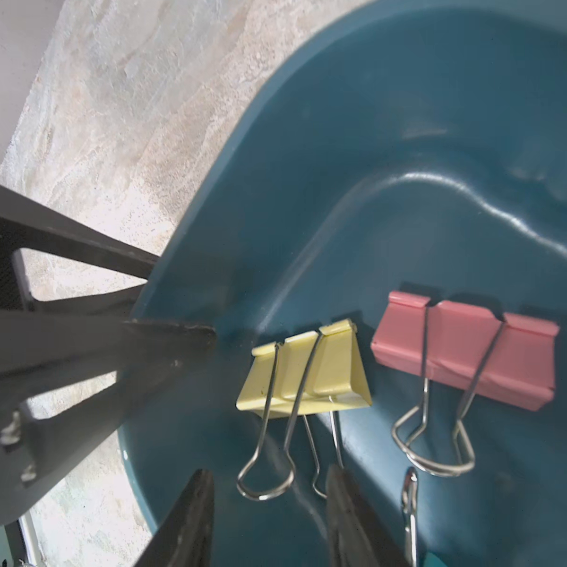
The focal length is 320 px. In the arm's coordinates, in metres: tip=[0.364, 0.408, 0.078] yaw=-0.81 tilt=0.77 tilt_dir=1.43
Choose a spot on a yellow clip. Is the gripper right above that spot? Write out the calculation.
Yellow clip: pixel (335, 382)
Spot straight below the gripper: (331, 438)
Error right in the picture ≈ 0.010 m
Error up in the picture ≈ 0.025 m
Picture right, in the arm's axes = (cos(yaw), sin(yaw)) = (cos(-0.81), sin(-0.81)) = (0.689, -0.724)
Picture up, in the arm's axes = (-sin(yaw), cos(yaw)) = (0.724, 0.689)
Move = error right * picture right + error up * picture up = 0.010 * (0.689, -0.724) + 0.025 * (0.724, 0.689) = (0.025, 0.010) m
New position = tip + move = (0.364, 0.408) + (0.025, 0.010) = (0.389, 0.418) m
Distance to move = sqrt(0.025^2 + 0.010^2) = 0.027 m
Lined up (within 0.02 m)? 0.027 >= 0.02, so no
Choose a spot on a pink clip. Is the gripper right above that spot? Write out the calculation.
Pink clip: pixel (517, 376)
Spot straight below the gripper: (331, 438)
Error right in the picture ≈ 0.064 m
Error up in the picture ≈ 0.030 m
Picture right, in the arm's axes = (cos(yaw), sin(yaw)) = (cos(-0.81), sin(-0.81)) = (0.689, -0.724)
Picture up, in the arm's axes = (-sin(yaw), cos(yaw)) = (0.724, 0.689)
Move = error right * picture right + error up * picture up = 0.064 * (0.689, -0.724) + 0.030 * (0.724, 0.689) = (0.066, -0.026) m
New position = tip + move = (0.364, 0.408) + (0.066, -0.026) = (0.430, 0.382) m
Distance to move = sqrt(0.066^2 + (-0.026)^2) = 0.071 m
Lined up (within 0.02 m)? 0.071 >= 0.02, so no
